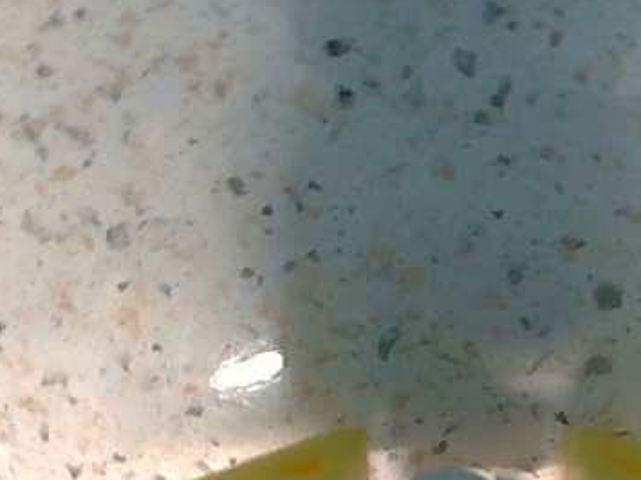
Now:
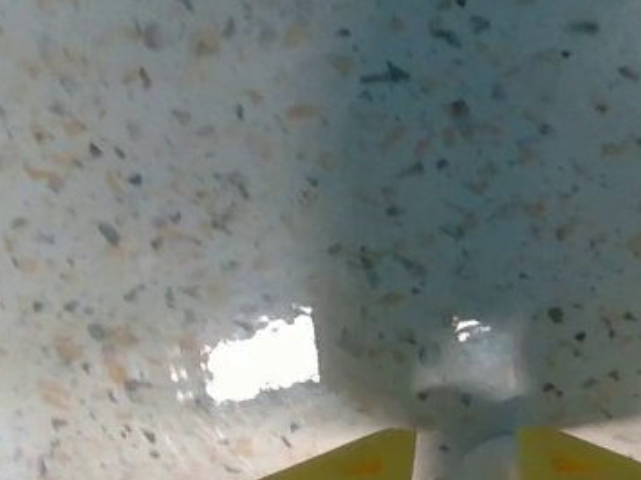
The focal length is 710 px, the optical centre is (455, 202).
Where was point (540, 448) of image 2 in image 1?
on the gripper
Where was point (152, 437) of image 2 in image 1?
out of view
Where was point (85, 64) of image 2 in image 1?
out of view
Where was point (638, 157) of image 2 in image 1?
out of view
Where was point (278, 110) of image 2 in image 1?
out of view
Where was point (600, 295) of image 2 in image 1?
[274, 159]
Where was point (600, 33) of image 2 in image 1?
out of view
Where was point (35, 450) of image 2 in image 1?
out of view
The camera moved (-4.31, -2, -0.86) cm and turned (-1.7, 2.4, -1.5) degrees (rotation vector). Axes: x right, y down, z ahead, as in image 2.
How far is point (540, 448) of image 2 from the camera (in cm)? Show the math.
Same point in image 1: it moves with the camera, so can't triangulate
Estimated depth ≈ 8.3 cm
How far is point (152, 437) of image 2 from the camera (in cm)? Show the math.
Same point in image 1: out of view, so can't triangulate
Estimated depth ≈ 10.4 cm
